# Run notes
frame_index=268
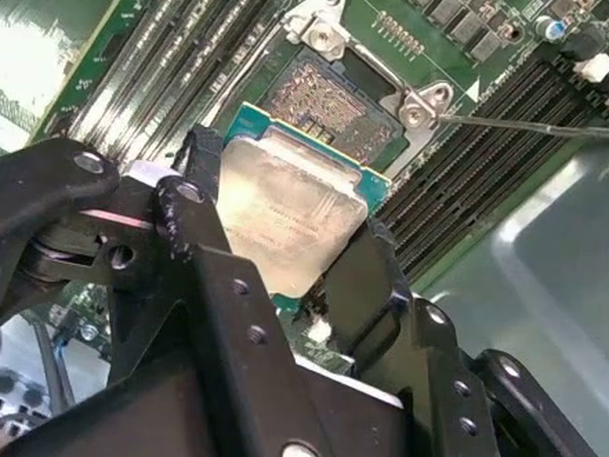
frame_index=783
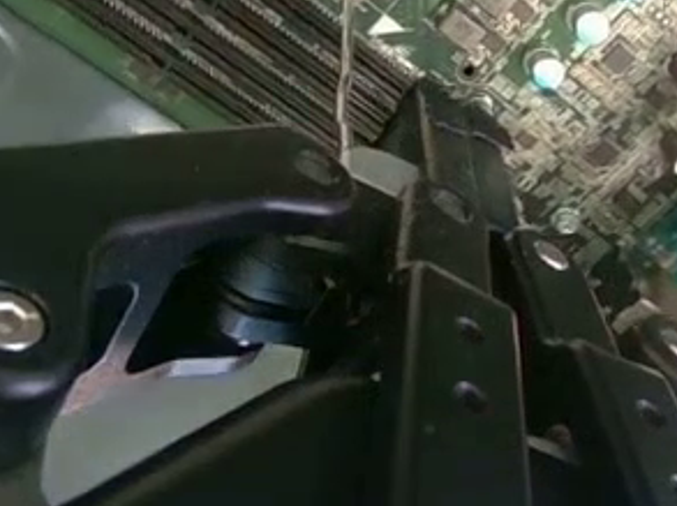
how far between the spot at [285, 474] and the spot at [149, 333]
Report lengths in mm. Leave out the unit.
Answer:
35
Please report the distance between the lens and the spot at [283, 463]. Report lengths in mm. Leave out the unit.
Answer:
76
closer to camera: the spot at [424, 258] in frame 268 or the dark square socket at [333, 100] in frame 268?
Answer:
dark square socket at [333, 100] in frame 268
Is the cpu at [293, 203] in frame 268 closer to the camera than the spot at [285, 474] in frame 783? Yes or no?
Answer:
no
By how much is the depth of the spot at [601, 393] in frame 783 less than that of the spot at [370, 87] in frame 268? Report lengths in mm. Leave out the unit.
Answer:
117
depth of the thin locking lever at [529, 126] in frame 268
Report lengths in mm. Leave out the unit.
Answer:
224
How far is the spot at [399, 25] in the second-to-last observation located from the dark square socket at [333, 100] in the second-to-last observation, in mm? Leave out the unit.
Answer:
35
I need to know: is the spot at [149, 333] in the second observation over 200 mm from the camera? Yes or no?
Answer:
no
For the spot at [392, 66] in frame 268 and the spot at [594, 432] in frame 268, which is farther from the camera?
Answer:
spot at [392, 66] in frame 268
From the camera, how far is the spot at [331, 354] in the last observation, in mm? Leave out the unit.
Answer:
109
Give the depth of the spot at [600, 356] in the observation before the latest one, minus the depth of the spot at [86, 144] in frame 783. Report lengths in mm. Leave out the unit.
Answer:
87
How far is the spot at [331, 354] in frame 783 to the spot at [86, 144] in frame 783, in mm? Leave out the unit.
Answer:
37
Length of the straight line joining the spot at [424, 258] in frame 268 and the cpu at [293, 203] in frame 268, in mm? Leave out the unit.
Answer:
123
